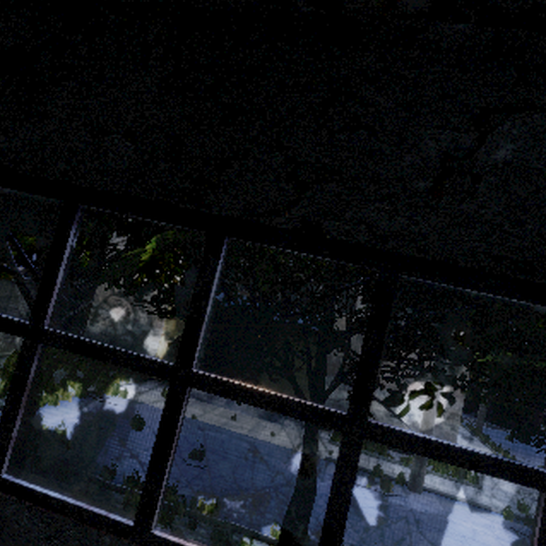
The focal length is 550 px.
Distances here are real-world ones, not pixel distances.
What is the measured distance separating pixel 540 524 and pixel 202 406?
21.3 m

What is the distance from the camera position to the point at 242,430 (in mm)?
21478

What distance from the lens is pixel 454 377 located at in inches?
324

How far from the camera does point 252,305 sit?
765 centimetres

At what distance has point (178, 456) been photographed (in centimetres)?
1597

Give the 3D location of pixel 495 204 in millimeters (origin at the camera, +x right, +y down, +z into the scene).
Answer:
(1544, -499, 3943)

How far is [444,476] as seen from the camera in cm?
2263

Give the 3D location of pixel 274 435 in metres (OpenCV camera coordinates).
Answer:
(-0.04, 6.24, 21.87)

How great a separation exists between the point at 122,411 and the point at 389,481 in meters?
9.23

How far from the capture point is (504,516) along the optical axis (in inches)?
748

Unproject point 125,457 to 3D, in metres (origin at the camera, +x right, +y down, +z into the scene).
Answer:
(-3.94, 4.81, 14.54)

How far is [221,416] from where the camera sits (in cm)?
2297

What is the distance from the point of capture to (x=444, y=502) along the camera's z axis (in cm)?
1894

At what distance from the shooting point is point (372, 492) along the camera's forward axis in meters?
17.8
